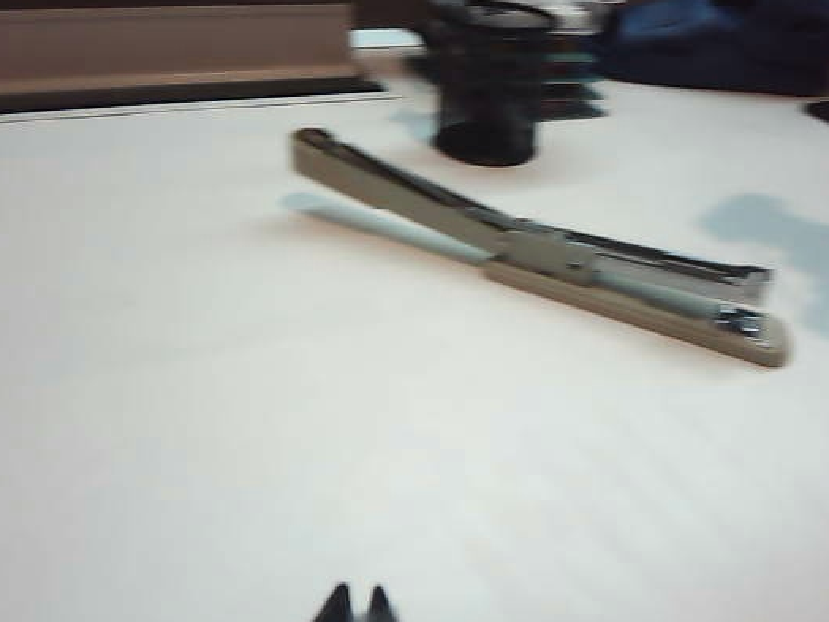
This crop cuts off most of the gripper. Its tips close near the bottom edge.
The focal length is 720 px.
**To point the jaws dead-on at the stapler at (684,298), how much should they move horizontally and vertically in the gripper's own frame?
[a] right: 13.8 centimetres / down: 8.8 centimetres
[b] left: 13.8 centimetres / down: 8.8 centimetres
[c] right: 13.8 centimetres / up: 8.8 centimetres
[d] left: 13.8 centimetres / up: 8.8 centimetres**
a

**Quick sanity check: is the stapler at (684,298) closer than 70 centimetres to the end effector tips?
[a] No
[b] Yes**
b

